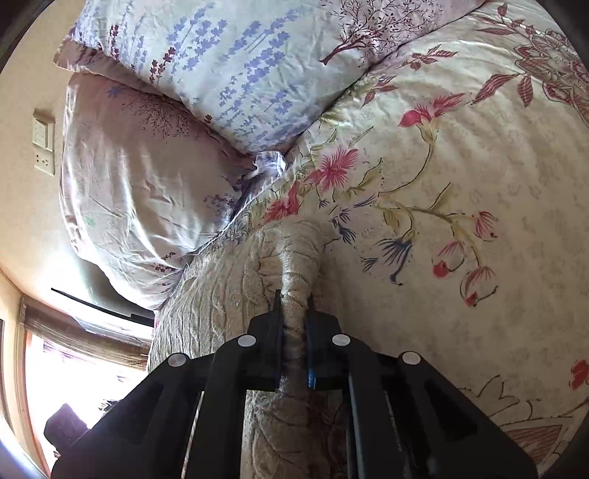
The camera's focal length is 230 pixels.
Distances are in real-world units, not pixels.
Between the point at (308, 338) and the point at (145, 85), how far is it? 11.8 inches.
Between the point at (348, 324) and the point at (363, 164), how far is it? 4.1 inches.
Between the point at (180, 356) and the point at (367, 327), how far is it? 3.5 inches.
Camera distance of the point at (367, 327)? 4.3 inches.
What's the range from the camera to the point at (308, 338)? 3.3 inches.
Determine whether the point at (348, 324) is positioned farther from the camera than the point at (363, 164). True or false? False.
